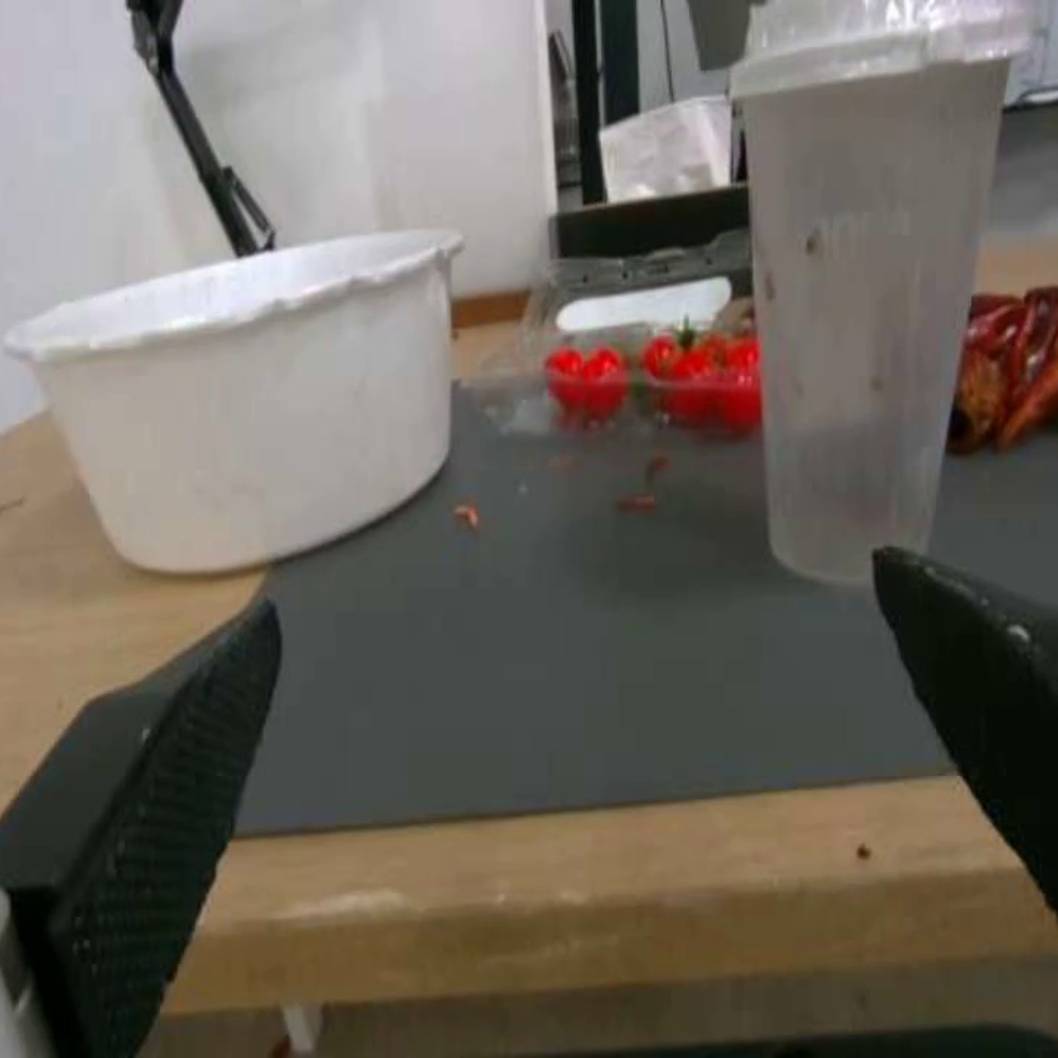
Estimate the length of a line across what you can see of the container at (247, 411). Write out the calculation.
Real size ≈ 18.7 cm
Edges: (71, 453), (450, 363)
Size in pixels = √((450 − 71)² + (453 − 363)²) = 390 px
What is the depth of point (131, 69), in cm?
70.2
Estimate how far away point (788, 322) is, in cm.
23.3
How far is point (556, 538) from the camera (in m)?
0.330
